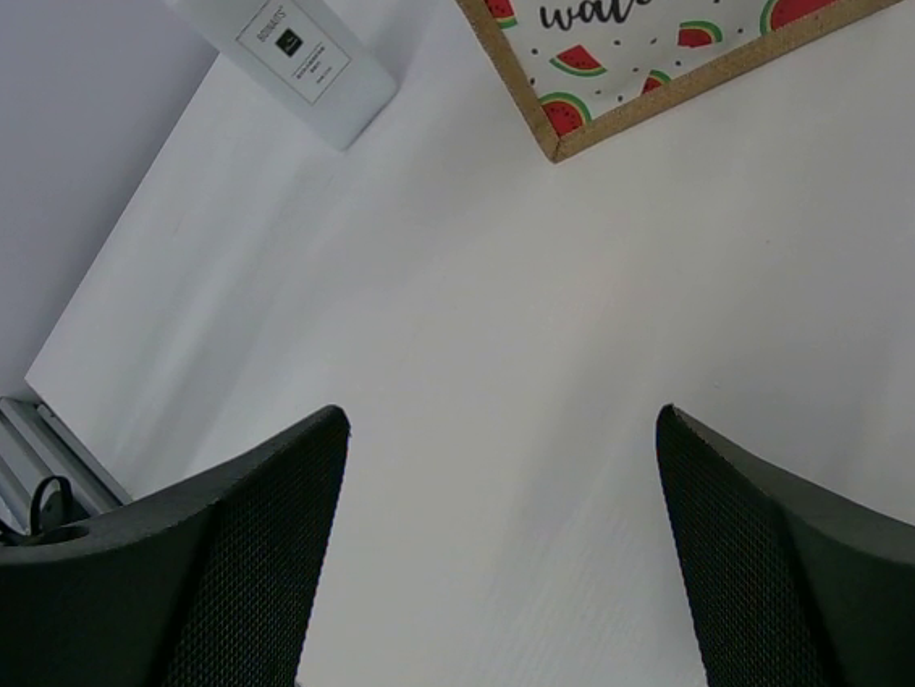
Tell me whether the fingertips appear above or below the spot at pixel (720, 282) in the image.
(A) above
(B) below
(B)
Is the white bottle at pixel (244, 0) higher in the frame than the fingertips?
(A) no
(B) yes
(B)
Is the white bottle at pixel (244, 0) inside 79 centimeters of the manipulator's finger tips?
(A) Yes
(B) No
(A)
